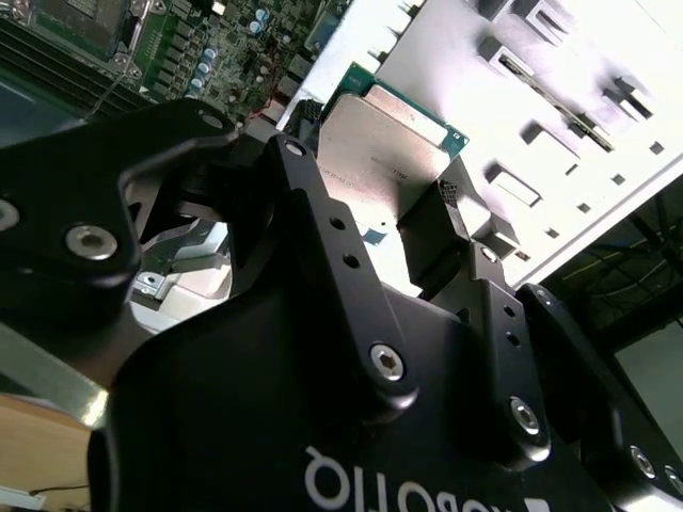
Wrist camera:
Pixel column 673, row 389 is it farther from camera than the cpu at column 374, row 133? Yes
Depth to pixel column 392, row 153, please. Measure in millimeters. Pixel column 392, row 153 is at a depth of 142 mm.
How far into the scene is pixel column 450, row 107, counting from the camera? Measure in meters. In this image, the depth of pixel column 450, row 107 is roughly 0.362 m.
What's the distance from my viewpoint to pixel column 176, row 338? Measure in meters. Pixel column 176, row 338 is at a depth of 0.064 m.
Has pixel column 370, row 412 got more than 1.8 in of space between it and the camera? Yes
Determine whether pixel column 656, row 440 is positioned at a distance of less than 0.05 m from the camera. No
